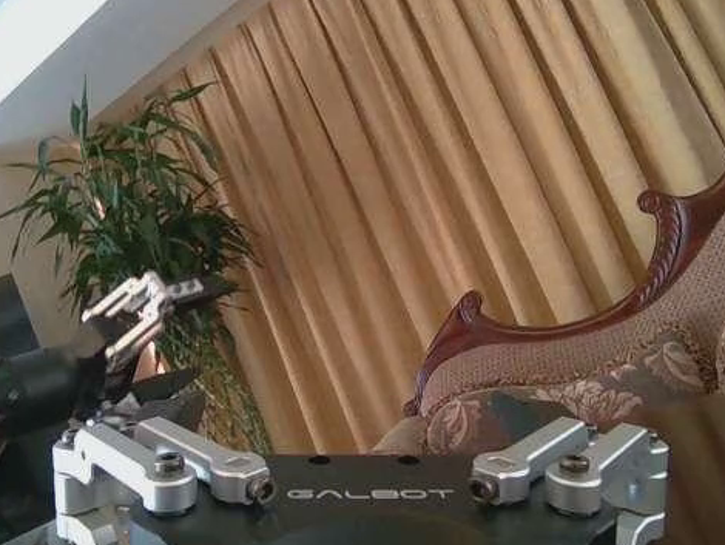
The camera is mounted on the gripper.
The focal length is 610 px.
Input: How far is point <22, 278> from me, looking through this camera in meters?
Output: 2.56 metres
Input: How far is point <644, 132> from me, looking through this camera in meters?
Output: 2.01 metres
Input: How far is point <446, 181> from me, looking through this camera in meters?
Output: 2.36 metres
Input: How far is point <270, 76> from me, looking through this camera in meters?
Output: 2.60 metres
Input: How far is point <296, 277> from me, looking through this camera in meters?
Output: 2.67 metres
Input: How far is point <48, 358> from me, looking through this camera in meters?
Output: 0.35 metres
Input: Range to point <588, 272> in meters?
Output: 2.18 metres
